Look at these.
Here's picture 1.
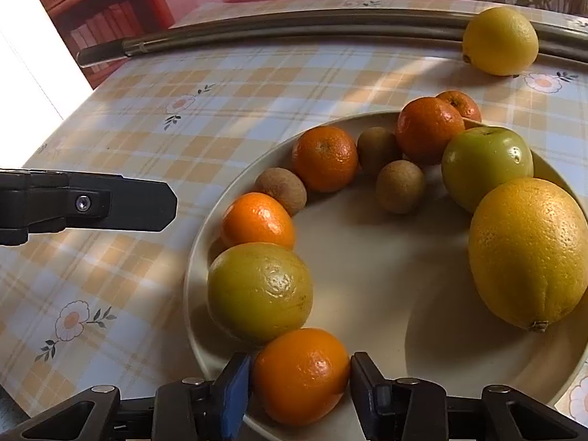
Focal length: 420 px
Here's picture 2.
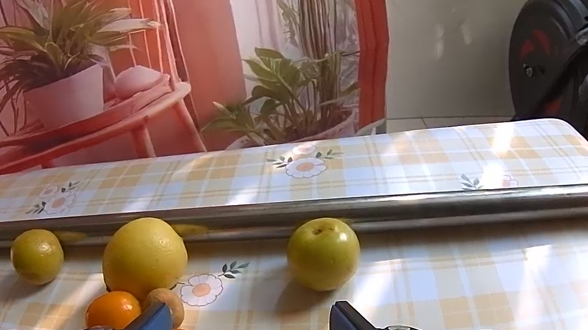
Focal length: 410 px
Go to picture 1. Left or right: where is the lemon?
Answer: right
